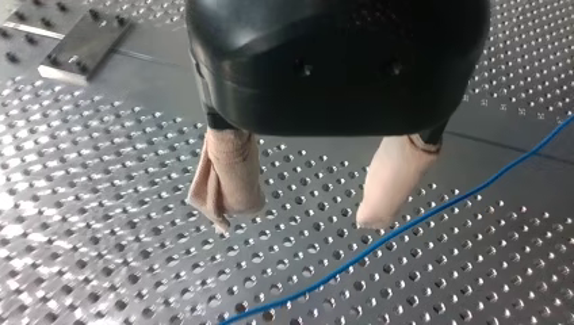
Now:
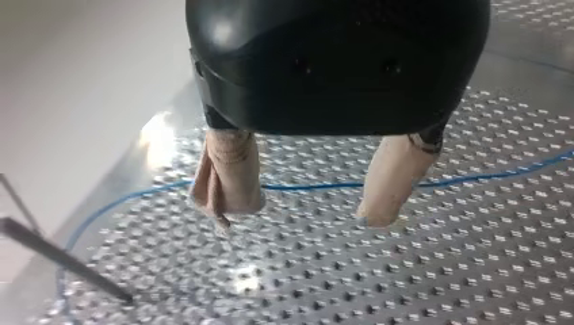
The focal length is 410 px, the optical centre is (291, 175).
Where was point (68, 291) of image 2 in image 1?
out of view
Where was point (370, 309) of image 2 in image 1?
out of view
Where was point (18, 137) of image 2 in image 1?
out of view
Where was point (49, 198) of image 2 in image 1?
out of view
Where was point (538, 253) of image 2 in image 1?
out of view
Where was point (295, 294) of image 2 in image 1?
out of view
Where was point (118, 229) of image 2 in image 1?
out of view
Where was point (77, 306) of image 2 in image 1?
out of view
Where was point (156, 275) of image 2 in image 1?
out of view
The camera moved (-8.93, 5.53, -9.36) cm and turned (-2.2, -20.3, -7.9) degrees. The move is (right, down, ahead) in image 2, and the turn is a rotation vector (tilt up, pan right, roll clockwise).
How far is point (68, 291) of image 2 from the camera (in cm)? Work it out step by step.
Match in image 1: out of view, so can't triangulate
Depth ≈ 38.9 cm
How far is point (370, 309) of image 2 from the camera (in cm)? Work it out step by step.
Match in image 1: out of view, so can't triangulate
Depth ≈ 34.3 cm
